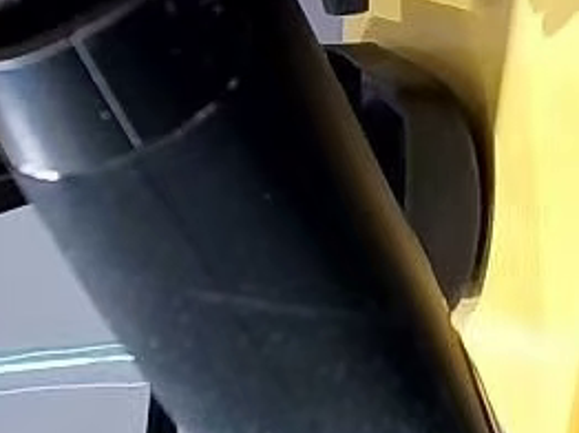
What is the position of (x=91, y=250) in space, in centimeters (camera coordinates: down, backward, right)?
(0.3, -5.9, -1.7)

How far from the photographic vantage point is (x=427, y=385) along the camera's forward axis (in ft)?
0.23

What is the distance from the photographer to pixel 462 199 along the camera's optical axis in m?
0.31

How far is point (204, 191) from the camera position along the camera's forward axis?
56 mm

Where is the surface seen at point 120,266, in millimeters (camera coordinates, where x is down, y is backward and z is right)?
(4, -59, -14)

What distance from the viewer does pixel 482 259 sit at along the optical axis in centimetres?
32.1

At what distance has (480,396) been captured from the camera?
0.08 meters

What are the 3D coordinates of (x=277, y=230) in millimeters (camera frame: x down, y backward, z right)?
(1, -59, -1)

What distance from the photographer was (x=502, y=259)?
0.30m

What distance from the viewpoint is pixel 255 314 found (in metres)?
0.06

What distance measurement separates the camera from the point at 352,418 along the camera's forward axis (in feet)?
0.22

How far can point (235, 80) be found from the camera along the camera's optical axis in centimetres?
5.4

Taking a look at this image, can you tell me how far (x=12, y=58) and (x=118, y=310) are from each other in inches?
0.95
